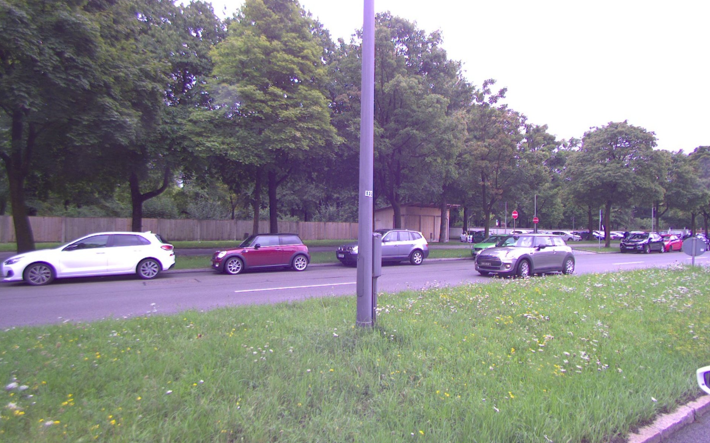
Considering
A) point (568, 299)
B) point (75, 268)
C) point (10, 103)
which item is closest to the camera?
point (568, 299)

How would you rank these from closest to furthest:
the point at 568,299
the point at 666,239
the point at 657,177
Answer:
the point at 568,299, the point at 666,239, the point at 657,177

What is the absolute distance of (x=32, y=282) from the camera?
396 inches

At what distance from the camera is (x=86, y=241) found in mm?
10946

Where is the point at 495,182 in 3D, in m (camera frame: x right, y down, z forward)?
(10.45, -2.77, 27.44)

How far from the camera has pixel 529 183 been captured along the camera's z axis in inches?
939

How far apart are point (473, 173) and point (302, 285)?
18.4 meters

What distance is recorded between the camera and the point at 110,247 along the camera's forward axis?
36.5 ft

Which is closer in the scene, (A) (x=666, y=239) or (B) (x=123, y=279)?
(B) (x=123, y=279)

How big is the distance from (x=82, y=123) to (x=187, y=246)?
10.8 m

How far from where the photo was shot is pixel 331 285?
31.3 ft

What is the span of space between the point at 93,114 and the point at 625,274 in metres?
15.6

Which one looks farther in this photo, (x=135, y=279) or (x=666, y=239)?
(x=666, y=239)

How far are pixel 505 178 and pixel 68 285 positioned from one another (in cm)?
2333

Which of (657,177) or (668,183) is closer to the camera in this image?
(657,177)

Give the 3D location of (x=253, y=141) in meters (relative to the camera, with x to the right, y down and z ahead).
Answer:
(-4.01, -3.05, 14.60)

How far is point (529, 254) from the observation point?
12.0 m

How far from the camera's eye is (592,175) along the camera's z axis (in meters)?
31.4

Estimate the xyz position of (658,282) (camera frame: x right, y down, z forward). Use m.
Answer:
(7.01, 1.35, 8.45)

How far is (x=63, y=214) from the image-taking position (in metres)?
27.3

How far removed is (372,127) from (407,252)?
13.4 meters

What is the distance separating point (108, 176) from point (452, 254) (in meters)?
19.7

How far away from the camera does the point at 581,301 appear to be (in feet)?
20.2
